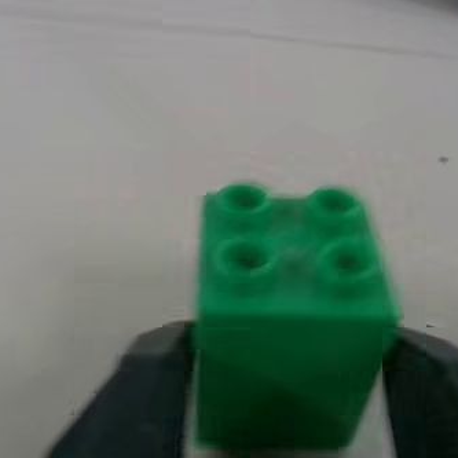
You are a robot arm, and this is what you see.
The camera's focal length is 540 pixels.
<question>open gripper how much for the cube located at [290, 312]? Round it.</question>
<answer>Just about 3 cm.</answer>
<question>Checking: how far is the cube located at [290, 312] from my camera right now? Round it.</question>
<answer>Depth: 8 cm.</answer>
